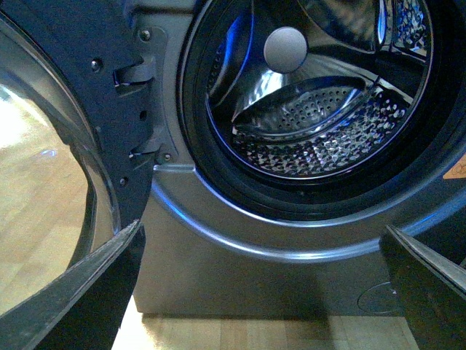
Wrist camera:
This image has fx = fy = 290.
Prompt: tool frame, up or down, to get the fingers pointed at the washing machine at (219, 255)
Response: down

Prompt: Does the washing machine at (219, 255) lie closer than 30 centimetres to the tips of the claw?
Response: no

